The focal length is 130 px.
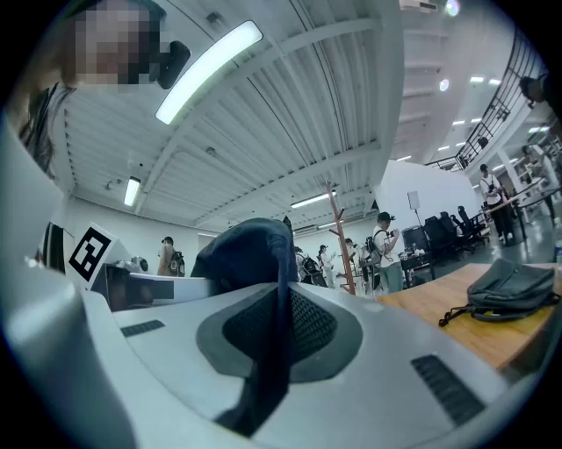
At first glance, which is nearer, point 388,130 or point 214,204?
point 388,130

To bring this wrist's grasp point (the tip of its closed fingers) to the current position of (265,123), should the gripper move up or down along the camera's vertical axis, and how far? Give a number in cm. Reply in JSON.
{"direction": "up", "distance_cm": 140.9}

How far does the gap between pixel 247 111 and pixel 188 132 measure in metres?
0.904

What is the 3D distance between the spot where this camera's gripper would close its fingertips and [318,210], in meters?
4.993

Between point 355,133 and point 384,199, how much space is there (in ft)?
7.422

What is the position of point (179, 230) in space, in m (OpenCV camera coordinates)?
(-3.614, 0.321, 3.945)

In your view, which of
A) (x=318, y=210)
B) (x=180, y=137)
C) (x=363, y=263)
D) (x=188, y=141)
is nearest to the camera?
(x=180, y=137)

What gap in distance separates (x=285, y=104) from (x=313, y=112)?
14.22 inches

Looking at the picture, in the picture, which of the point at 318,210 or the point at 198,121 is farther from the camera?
the point at 318,210

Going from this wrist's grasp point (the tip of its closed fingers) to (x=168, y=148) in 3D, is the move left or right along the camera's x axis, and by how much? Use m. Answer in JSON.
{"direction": "left", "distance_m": 1.603}

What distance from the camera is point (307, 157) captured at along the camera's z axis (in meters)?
2.312

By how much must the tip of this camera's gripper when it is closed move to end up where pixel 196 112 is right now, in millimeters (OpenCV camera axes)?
(-976, -1286, 981)

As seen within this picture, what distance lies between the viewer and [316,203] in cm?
434.2

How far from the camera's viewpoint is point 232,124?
1500 millimetres

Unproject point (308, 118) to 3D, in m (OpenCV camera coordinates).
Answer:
(0.360, -1.430, 1.562)

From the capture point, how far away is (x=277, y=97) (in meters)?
1.253

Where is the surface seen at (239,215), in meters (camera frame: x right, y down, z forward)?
(-1.517, -0.202, 4.474)

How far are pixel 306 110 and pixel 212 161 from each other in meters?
1.744

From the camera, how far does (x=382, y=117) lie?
1353 mm

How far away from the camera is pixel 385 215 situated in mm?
1833

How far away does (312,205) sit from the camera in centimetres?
447.3

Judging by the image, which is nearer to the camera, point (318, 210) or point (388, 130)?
point (388, 130)

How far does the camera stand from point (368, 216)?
215.67 inches

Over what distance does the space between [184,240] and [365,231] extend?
23.870 ft

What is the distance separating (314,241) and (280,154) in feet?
15.232

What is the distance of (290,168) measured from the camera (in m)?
2.586

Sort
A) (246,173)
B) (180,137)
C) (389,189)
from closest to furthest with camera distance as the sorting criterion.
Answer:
1. (180,137)
2. (246,173)
3. (389,189)
